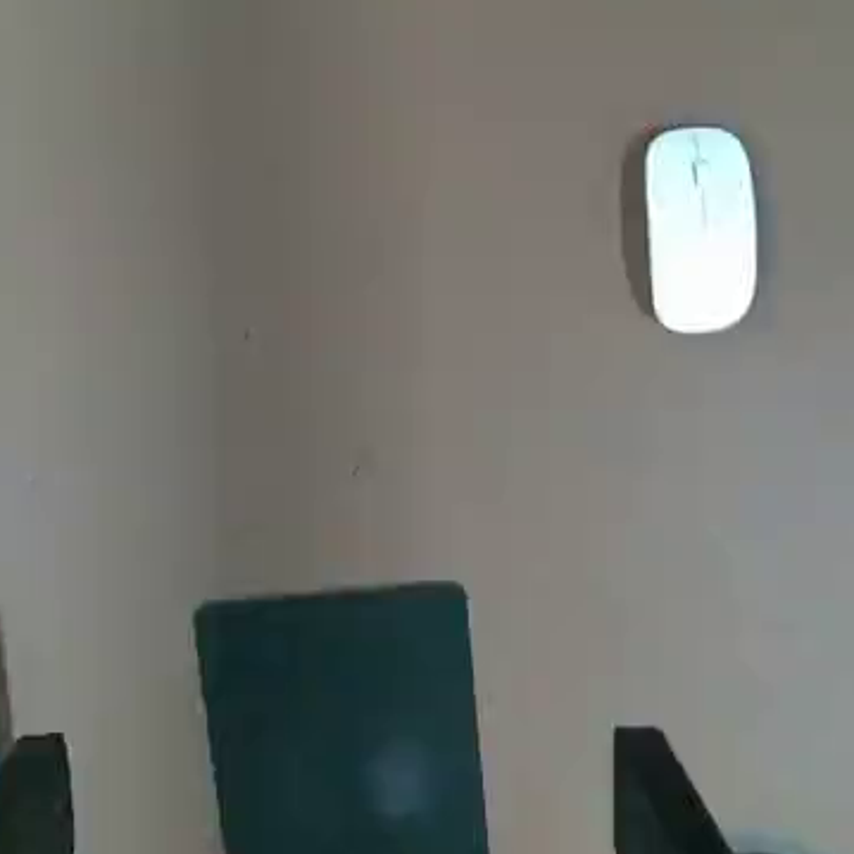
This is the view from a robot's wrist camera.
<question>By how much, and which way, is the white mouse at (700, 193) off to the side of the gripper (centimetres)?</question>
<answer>17.0 cm right, roughly.</answer>
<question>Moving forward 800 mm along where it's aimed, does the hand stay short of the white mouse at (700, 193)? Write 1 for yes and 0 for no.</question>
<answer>0</answer>
